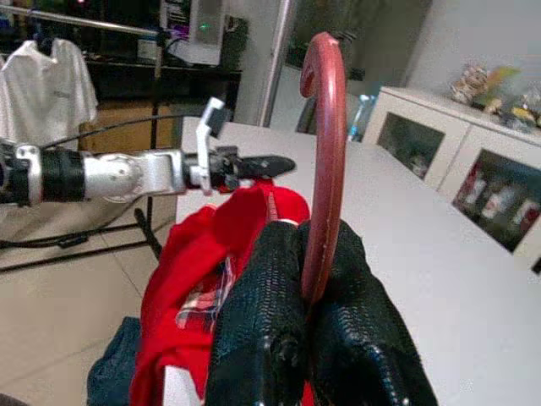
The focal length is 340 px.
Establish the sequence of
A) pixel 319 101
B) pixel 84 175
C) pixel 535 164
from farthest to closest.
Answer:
pixel 535 164
pixel 84 175
pixel 319 101

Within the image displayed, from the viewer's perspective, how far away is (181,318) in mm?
400

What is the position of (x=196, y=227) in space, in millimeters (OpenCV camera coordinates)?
(-109, 42, 490)

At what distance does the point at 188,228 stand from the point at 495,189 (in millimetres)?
1120

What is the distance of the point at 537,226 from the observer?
3.380ft

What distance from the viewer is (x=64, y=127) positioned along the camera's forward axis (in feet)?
4.444

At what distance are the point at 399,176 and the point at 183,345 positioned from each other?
0.824 m

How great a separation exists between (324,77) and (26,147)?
1.320ft

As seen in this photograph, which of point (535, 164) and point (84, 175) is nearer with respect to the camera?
point (84, 175)

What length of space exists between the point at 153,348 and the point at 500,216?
1207mm

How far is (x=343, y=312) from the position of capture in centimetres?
5.9

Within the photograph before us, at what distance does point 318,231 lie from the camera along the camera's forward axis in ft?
0.192

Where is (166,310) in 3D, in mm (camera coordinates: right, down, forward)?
(-126, 134, 404)

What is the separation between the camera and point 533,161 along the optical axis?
1021mm

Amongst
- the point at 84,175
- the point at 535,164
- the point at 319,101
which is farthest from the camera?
the point at 535,164

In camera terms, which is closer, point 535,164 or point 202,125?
point 202,125

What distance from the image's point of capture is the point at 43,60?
1.142 m

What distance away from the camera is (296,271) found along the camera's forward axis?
2.62 inches

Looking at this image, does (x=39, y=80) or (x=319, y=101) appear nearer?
(x=319, y=101)

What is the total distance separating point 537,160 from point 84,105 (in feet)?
5.362

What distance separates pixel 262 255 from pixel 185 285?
14.98 inches

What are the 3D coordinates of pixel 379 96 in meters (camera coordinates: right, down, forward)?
(0.426, -0.403, 1.342)

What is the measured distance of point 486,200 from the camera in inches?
46.62
